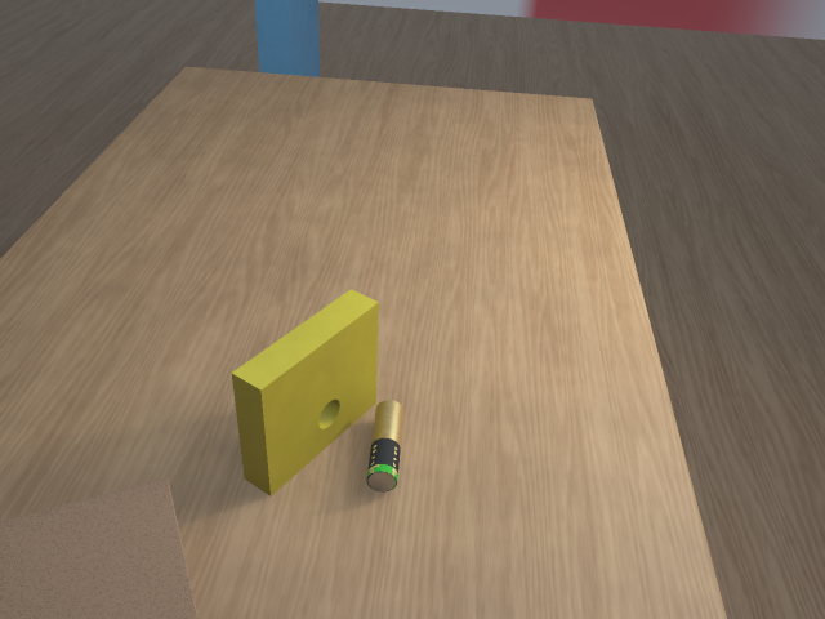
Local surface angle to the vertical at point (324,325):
90°
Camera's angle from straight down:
53°
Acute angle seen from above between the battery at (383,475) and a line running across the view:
87°
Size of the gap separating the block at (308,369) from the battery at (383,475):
1.0 cm
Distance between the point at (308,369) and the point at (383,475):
8.9 cm
